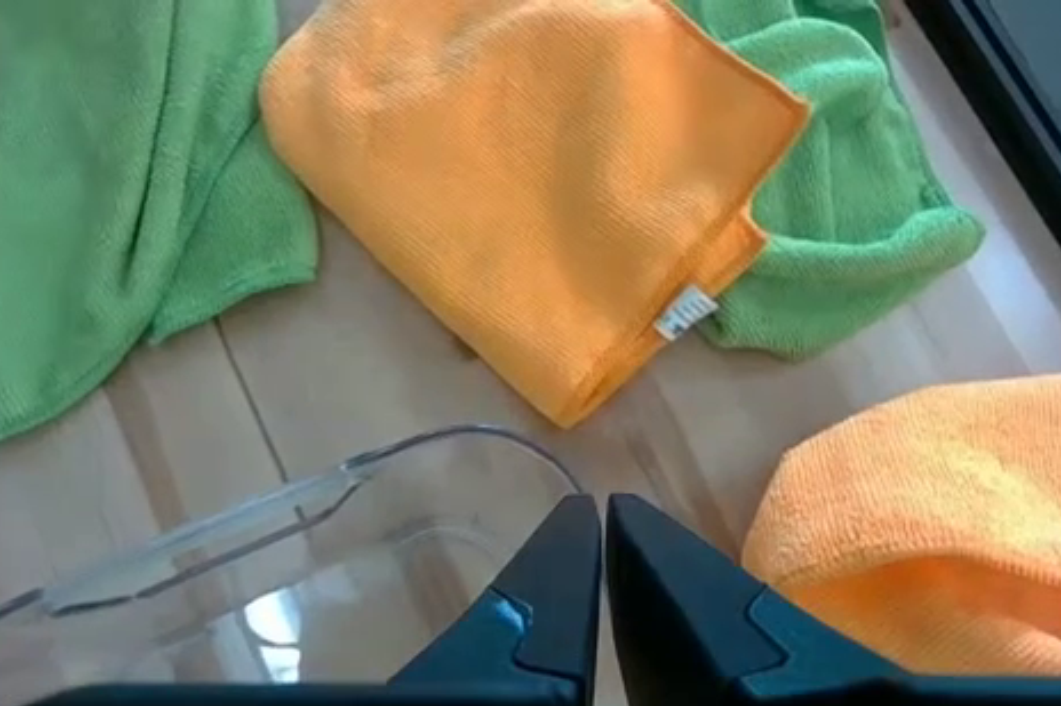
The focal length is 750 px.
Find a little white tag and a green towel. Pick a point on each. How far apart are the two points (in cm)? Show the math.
Little white tag: at (696, 305), depth ≈ 27.0 cm
Green towel: at (90, 213), depth ≈ 26.4 cm
Difference in the image plane ≈ 21.9 cm
Depth difference = 27.0 - 26.4 = 0.6 cm
Straight-line distance = √(difference in the image plane² + depth difference²) = √(21.9² + 0.6²) = 21.9 cm
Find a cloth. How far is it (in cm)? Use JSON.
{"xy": [538, 140], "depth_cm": 28.2}
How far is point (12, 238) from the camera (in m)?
0.26
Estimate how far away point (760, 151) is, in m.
0.27
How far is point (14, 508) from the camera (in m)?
0.25
